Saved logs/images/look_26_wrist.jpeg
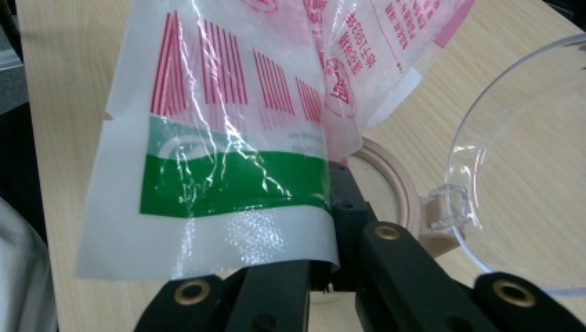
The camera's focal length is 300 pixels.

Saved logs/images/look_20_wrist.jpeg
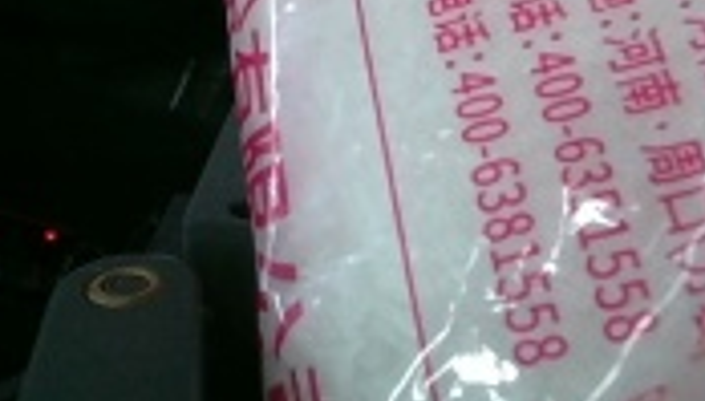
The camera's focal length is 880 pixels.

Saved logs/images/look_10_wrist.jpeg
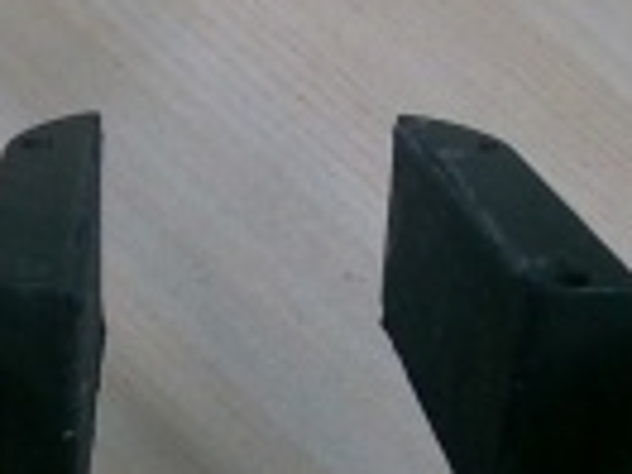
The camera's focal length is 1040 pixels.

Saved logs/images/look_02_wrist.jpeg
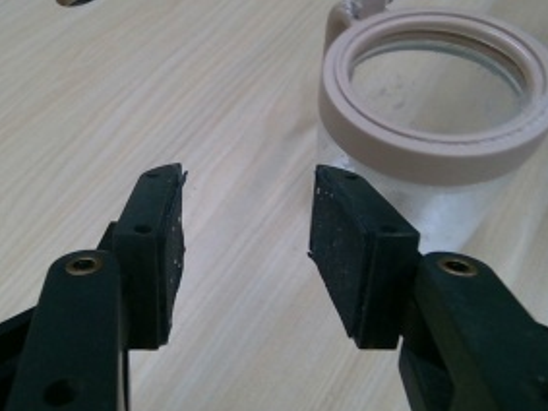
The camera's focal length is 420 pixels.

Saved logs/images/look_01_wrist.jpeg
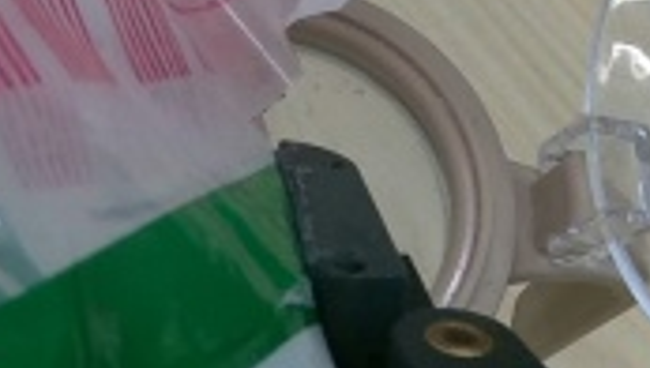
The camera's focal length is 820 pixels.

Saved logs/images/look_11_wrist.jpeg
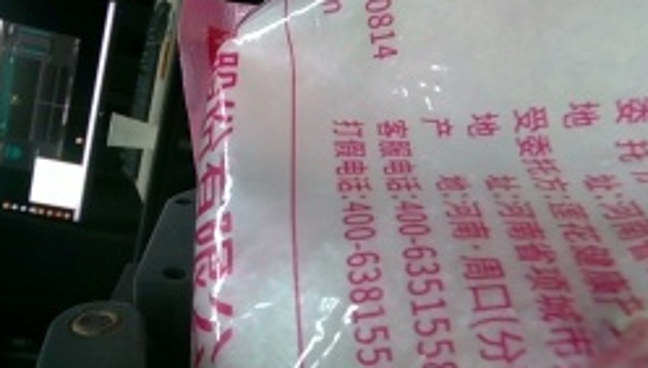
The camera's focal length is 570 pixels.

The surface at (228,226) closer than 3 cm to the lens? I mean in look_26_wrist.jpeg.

No.

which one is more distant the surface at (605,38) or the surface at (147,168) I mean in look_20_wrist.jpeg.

The surface at (147,168).

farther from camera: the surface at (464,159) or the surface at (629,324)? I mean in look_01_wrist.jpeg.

The surface at (629,324).

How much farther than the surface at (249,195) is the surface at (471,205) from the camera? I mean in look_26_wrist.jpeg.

5.1 cm.

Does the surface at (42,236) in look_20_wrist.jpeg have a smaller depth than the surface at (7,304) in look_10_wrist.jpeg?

No.

